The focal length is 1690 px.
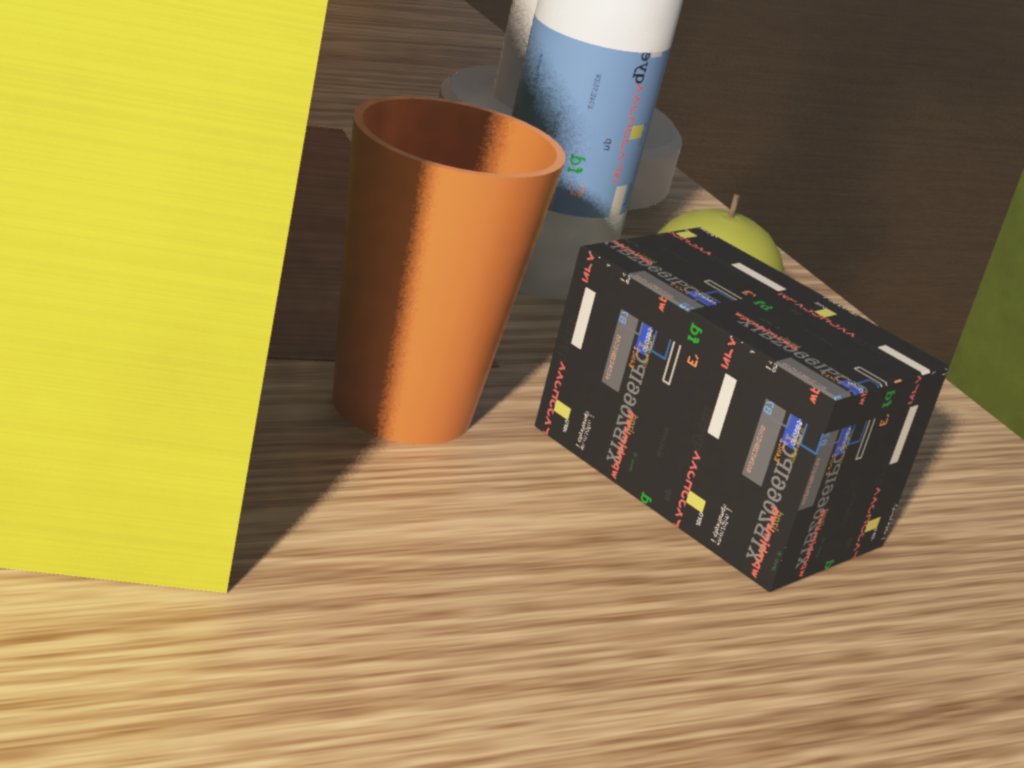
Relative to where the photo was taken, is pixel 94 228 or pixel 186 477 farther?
pixel 186 477

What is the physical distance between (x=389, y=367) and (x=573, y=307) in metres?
0.07

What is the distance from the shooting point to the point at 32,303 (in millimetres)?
449

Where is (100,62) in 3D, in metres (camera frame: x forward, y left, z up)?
(0.420, 0.102, 0.080)

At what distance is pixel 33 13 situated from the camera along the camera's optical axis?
16.25 inches

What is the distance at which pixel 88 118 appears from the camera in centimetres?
42.7

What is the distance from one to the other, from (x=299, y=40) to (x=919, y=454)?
1.186ft

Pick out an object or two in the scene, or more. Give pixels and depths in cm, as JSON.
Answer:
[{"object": "box", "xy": [737, 402], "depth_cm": 56.2}]

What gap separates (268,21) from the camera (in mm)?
420

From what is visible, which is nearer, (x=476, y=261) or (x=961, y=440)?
(x=476, y=261)

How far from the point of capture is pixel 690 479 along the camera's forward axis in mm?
583

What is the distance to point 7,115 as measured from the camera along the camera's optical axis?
42.4 centimetres

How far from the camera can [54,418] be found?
465mm

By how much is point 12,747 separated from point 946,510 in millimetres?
371

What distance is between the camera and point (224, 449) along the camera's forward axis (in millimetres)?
476

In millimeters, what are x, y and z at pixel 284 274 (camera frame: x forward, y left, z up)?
(707, 95, 46)

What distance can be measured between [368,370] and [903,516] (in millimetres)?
210

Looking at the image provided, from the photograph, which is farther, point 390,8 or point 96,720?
point 390,8
